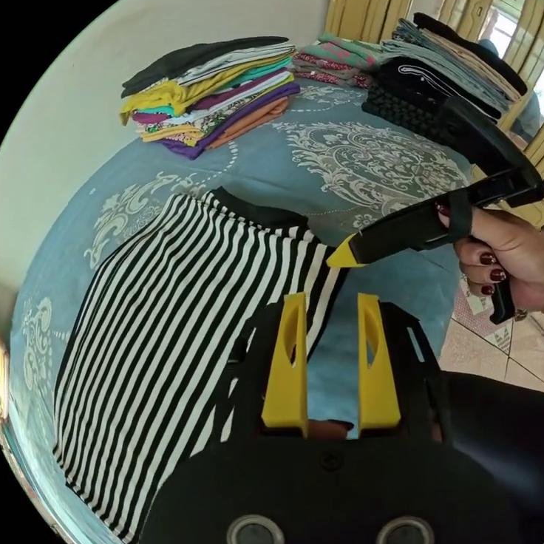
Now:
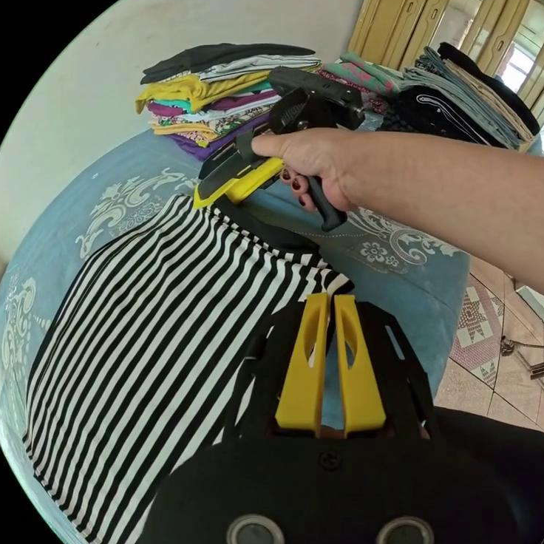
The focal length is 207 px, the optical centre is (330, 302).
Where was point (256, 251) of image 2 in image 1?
[251, 233]
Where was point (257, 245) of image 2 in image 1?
[252, 227]
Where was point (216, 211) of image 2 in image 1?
[215, 202]
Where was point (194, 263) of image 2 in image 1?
[198, 254]
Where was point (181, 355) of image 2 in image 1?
[194, 338]
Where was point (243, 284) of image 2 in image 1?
[244, 267]
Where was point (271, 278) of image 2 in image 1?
[268, 258]
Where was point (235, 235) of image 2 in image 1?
[231, 222]
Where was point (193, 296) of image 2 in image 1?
[200, 284]
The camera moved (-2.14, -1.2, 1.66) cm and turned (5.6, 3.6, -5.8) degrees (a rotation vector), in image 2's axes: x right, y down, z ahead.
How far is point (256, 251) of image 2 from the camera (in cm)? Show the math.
In image 1: (251, 233)
Lens distortion: small
With the camera's turn undone = (251, 233) rotated by (-5.6, -3.6, 5.8) degrees = (245, 245)
Parallax in x = 245 - 256 = -11 px
Pixels from centre = 245 - 330 = -85 px
Depth = (focal length * move right - pixels from centre * move ahead) / parallax = (207 * (-2.14) - (-85) * 1.66) / (-11) = (-442.98 - (-141.1)) / (-11) = -301.88 / (-11) = 27.4 cm
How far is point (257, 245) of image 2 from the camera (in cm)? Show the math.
In image 1: (252, 227)
Lens distortion: too large to triangulate
Depth by eye: about 27.9 cm
